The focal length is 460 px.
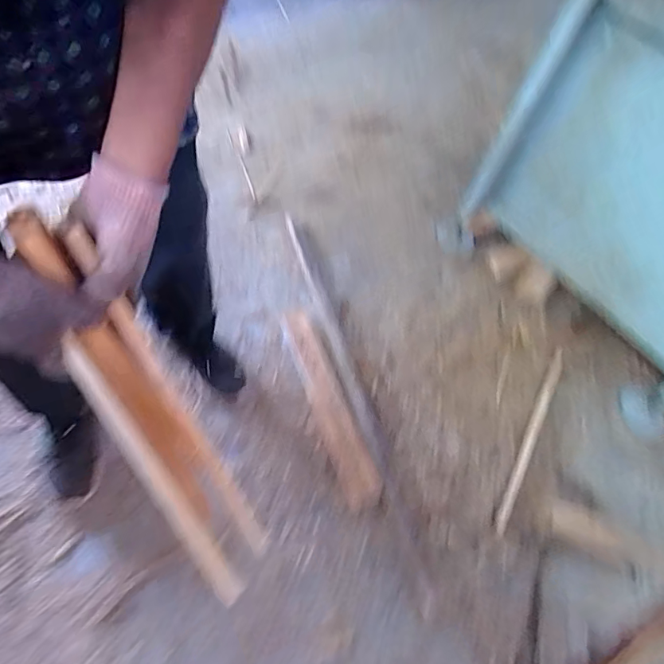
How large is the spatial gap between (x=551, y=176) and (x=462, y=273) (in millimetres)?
336

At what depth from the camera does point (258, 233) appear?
1.252 meters

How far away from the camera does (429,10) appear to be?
1.864m

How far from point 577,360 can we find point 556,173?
18.23 inches

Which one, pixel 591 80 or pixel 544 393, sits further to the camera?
pixel 544 393

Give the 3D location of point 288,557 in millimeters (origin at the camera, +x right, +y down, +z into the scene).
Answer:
(-81, 419, 859)

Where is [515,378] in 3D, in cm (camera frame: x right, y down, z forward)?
(45.2, 11.5, 113.9)

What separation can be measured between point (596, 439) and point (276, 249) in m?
0.913

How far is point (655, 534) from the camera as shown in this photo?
3.217 ft

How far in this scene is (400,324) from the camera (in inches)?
46.87

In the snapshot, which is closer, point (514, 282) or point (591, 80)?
point (591, 80)

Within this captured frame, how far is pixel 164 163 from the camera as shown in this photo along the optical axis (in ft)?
1.431

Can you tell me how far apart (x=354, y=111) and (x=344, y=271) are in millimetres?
659

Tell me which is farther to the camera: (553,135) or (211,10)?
(553,135)

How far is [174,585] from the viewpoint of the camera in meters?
0.810

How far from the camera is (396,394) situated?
107.5 centimetres

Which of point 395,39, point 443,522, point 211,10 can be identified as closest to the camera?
point 211,10

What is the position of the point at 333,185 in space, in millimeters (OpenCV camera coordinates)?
(4, -438, 1378)

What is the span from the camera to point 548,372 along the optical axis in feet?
3.805

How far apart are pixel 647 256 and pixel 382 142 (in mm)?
849

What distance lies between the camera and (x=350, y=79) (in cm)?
162.9

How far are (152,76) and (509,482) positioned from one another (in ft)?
3.173

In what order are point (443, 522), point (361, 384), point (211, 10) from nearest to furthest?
1. point (211, 10)
2. point (443, 522)
3. point (361, 384)
